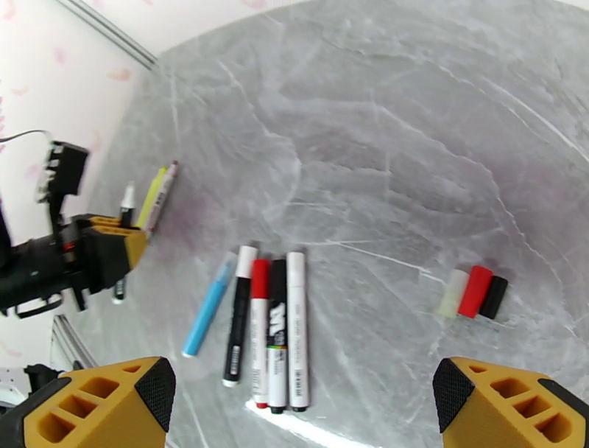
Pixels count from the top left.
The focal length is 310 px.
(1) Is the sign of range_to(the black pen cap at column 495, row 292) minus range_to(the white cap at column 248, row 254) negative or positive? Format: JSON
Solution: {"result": "negative"}
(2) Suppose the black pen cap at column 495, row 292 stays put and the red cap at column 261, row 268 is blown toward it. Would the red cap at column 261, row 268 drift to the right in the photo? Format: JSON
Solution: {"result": "yes"}
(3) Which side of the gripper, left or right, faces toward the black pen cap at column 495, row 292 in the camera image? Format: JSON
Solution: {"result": "right"}
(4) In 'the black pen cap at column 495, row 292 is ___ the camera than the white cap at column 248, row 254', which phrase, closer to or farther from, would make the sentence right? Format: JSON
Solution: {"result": "closer to"}
